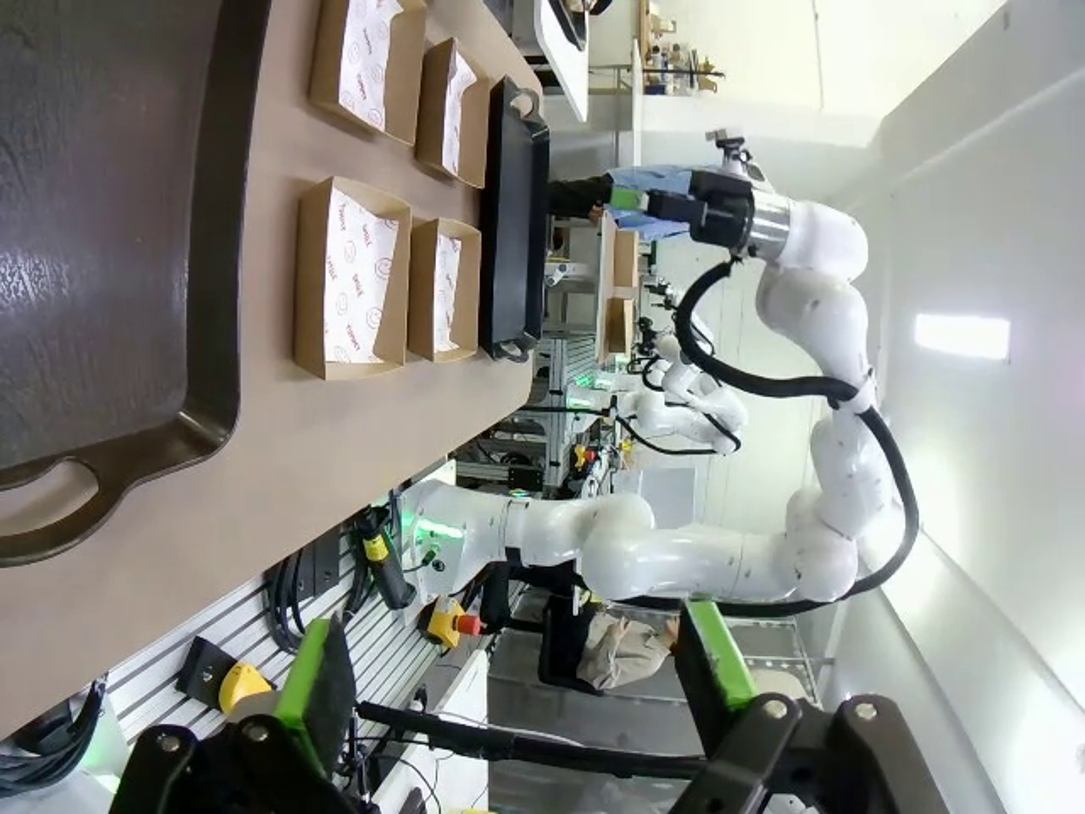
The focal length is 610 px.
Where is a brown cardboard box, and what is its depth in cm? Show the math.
Pixel: (472, 246)
Opposite edges: (441, 362), (447, 219)
Size in pixels = √((447 − 441)² + (362 − 219)²) = 143 px
Actual size ≈ 15.7 cm
Depth = focal length × actual size ÷ size in pixels = 610 × 15.7 ÷ 143 = 67.0 cm
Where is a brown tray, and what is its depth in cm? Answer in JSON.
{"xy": [126, 94], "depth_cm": 22.7}
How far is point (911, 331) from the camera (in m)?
3.382
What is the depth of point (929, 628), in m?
2.661
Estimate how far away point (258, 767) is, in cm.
8.0
